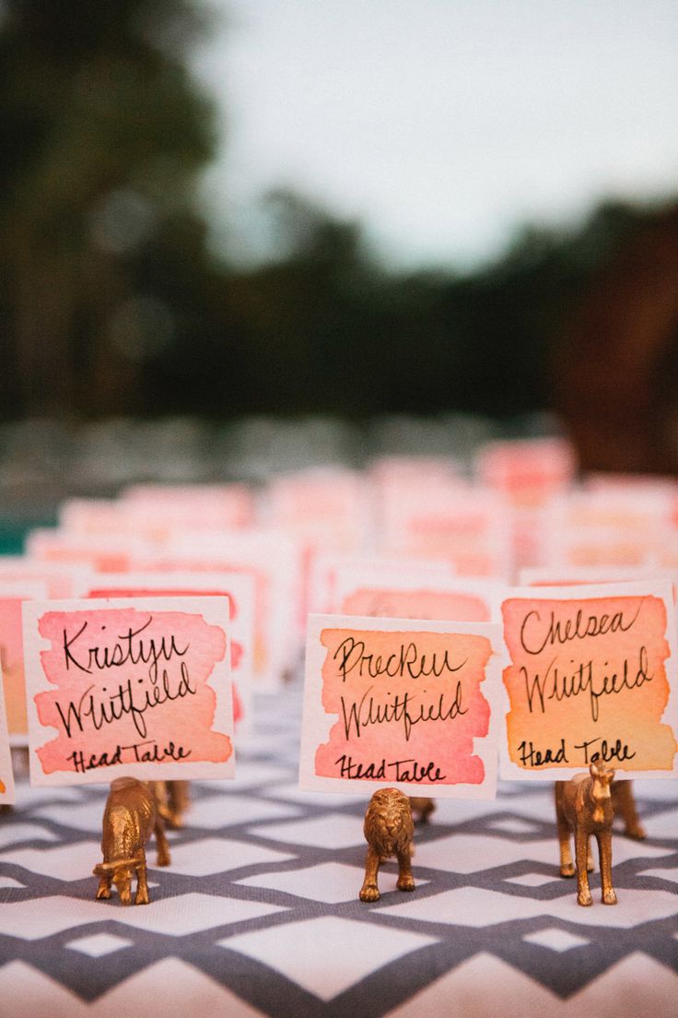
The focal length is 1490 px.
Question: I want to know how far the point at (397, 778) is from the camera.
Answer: 447 millimeters

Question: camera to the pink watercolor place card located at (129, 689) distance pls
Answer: 457 millimeters

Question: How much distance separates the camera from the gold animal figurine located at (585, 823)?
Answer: 432 millimeters

